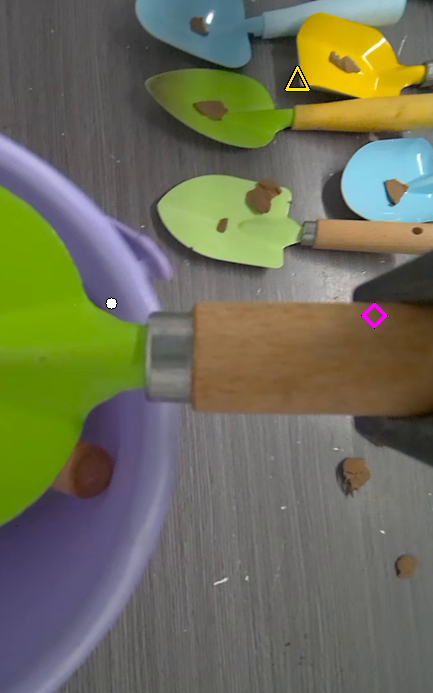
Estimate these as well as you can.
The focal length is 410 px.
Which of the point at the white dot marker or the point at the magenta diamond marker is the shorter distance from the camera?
The point at the magenta diamond marker.
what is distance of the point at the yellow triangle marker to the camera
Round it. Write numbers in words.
Thirty-six centimetres.
